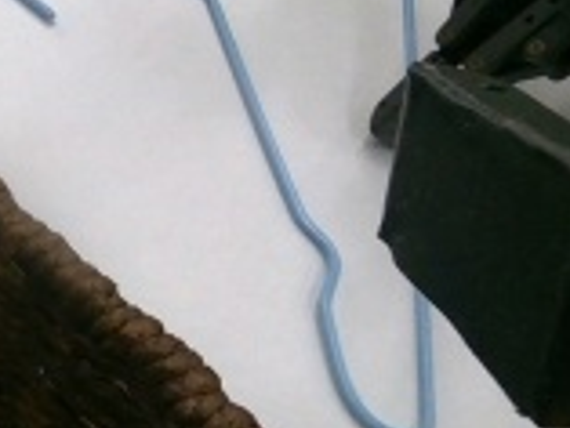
(1) Range to the spot at pixel 462,157, in cm? A rough figure will do.
Solution: 11
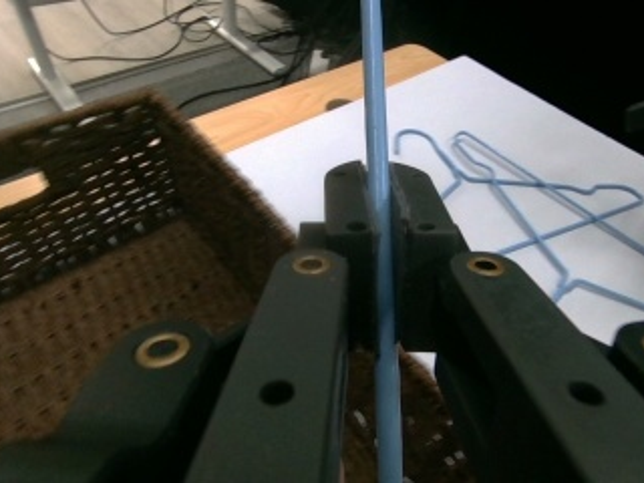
(2) Range to the spot at pixel 473,194, in cm? A rough figure will do.
Solution: 47
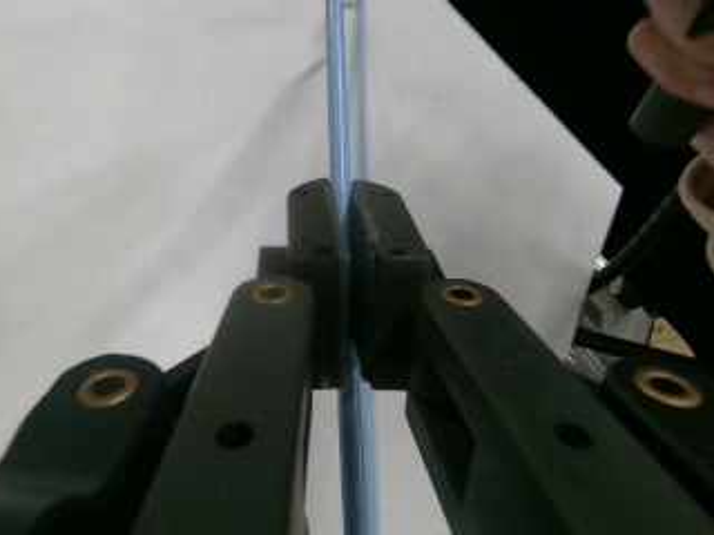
(3) Range to the spot at pixel 70,199, in cm? A rough figure will do.
Solution: 17
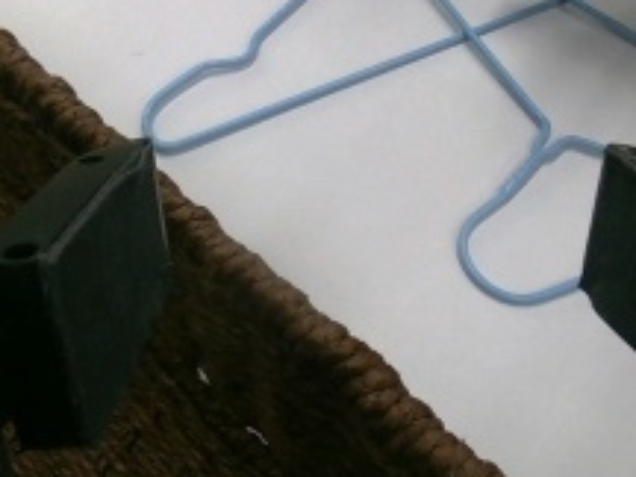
(4) Range to the spot at pixel 422,175, in cm? A rough figure will do.
Solution: 30
